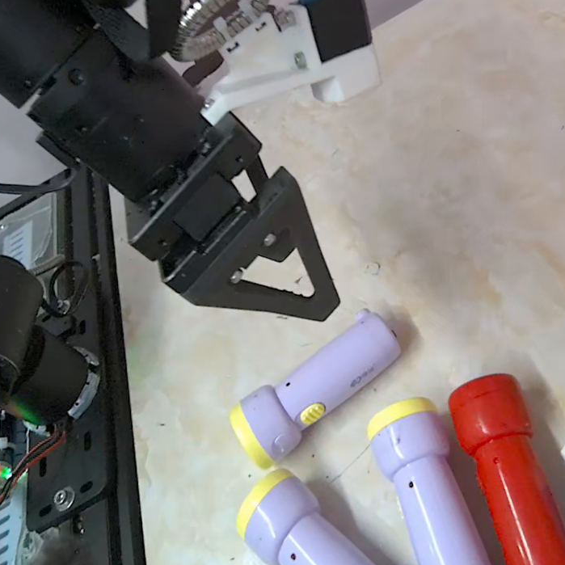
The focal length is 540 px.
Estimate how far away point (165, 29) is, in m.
0.193
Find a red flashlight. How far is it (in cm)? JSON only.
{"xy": [493, 425], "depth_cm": 30.6}
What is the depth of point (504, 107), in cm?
49.3
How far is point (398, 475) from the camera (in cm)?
31.5
